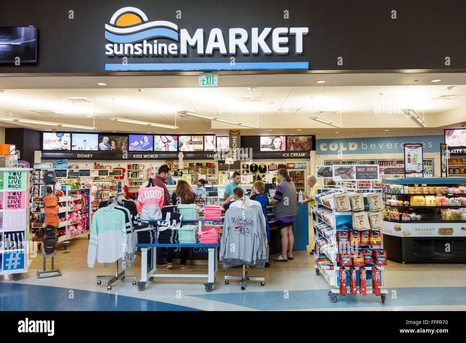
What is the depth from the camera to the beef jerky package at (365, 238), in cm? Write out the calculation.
Edges: (364, 230), (365, 246)
Actual span parallel to the image plane ≈ 21.1 cm
Span in the image = √((365 − 364)² + (246 − 230)²) = 16 px
Focal length ≈ 300 px
Distance from the camera = focal length × actual span / span in the image = 300 × 21.1 / 16 = 395.6 cm
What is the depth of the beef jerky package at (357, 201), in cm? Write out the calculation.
Edges: (355, 192), (357, 210)
Actual span parallel to the image plane ≈ 24.7 cm
Span in the image = √((357 − 355)² + (210 − 192)²) = 18 px
Distance from the camera = focal length × actual span / span in the image = 300 × 24.7 / 18 = 411.7 cm
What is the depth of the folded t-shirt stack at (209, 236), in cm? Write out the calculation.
Edges: (197, 233), (219, 233)
Actual span parallel to the image plane ≈ 33.4 cm
Span in the image = 219 − 197 = 22 px
Distance from the camera = focal length × actual span / span in the image = 300 × 33.4 / 22 = 455.5 cm
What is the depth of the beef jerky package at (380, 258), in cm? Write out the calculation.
Edges: (380, 248), (380, 265)
Actual span parallel to the image plane ≈ 22.6 cm
Span in the image = 265 − 248 = 17 px
Distance from the camera = focal length × actual span / span in the image = 300 × 22.6 / 17 = 398.8 cm
